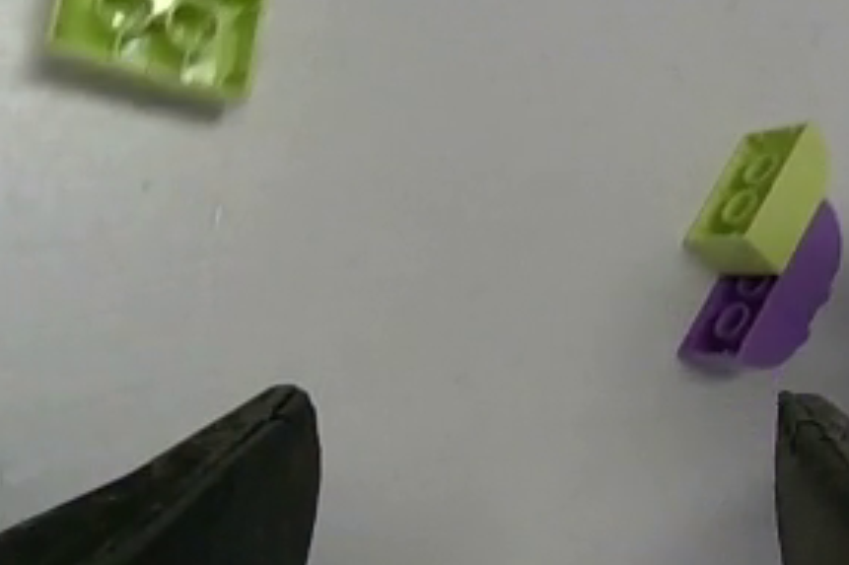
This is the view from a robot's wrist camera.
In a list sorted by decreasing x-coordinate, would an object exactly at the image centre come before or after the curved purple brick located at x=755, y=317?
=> after
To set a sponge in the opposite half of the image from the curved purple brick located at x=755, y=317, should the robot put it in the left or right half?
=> left
